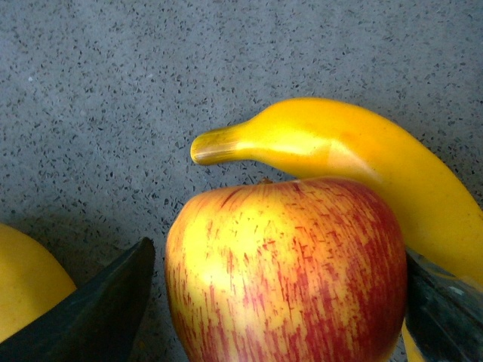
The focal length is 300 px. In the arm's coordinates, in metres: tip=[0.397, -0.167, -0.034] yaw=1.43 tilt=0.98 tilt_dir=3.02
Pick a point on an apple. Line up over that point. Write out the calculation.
Apple: at (284, 271)
Where the gripper would land: (267, 248)
Offset right in the image ≈ 0.000 m
Offset up in the image ≈ -0.014 m
Image right, in the arm's axes = (cos(yaw), sin(yaw)) = (cos(1.43), sin(1.43)) = (0.140, 0.990)
Image up, in the arm's axes = (-sin(yaw), cos(yaw)) = (-0.990, 0.140)
Move = offset right × image right + offset up × image up = 0.000 × (0.140, 0.990) + (-0.014) × (-0.990, 0.140) = (0.014, -0.002) m
New position = tip + move = (0.397, -0.167) + (0.014, -0.002) = (0.411, -0.169) m
Length of the move = √(0.014² + (-0.002)²) = 0.014 m
Lined up already (within 0.02 m)? 0.014 < 0.02, so yes
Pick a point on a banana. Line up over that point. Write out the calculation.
Banana: at (307, 137)
Where the gripper would land: (267, 248)
Offset right in the image ≈ 0.018 m
Offset up in the image ≈ 0.047 m
Image right, in the arm's axes = (cos(yaw), sin(yaw)) = (cos(1.43), sin(1.43)) = (0.140, 0.990)
Image up, in the arm's axes = (-sin(yaw), cos(yaw)) = (-0.990, 0.140)
Move = offset right × image right + offset up × image up = 0.018 × (0.140, 0.990) + 0.047 × (-0.990, 0.140) = (-0.044, 0.024) m
New position = tip + move = (0.397, -0.167) + (-0.044, 0.024) = (0.353, -0.143) m
Length of the move = √((-0.044)² + 0.024²) = 0.050 m
Lined up already (within 0.02 m)? 0.050 ≥ 0.02, so no
